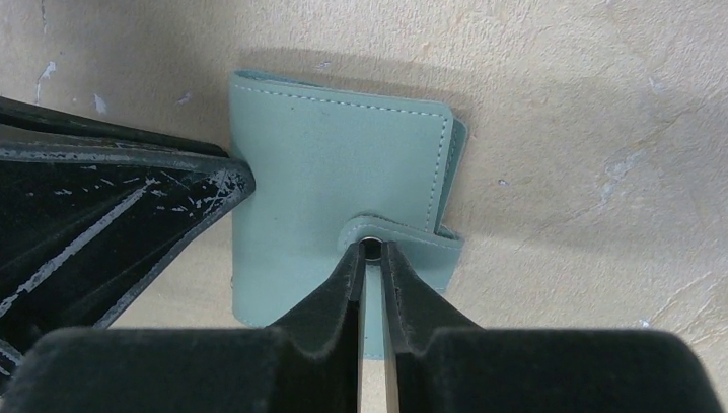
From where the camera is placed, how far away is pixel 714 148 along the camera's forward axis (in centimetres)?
13.0

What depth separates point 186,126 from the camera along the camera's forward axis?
0.166 meters

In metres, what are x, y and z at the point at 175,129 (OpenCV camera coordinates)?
(-0.071, -0.029, 0.168)

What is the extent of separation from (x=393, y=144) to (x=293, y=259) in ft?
0.195

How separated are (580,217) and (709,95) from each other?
0.051 m

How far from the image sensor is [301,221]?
6.23 inches

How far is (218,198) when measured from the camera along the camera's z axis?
144mm

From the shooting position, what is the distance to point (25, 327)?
113 millimetres

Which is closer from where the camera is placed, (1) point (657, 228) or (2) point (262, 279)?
(1) point (657, 228)

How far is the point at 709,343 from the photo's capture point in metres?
0.161

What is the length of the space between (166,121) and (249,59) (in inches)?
1.72

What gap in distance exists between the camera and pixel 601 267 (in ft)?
0.513

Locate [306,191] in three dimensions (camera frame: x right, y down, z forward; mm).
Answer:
(-20, -5, 153)

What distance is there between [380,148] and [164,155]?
0.210 ft

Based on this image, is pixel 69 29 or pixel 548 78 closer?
pixel 548 78

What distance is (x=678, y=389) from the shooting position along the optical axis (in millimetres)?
31

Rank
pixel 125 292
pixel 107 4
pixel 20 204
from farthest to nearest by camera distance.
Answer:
1. pixel 107 4
2. pixel 125 292
3. pixel 20 204

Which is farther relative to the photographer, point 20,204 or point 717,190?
point 717,190

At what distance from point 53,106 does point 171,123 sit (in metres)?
0.051

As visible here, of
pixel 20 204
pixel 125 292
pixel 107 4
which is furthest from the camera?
pixel 107 4

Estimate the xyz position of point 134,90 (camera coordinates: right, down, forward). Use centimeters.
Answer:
(-8.5, -4.3, 16.4)

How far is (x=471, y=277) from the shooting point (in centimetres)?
17.0

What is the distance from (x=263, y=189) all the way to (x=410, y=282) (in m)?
0.073
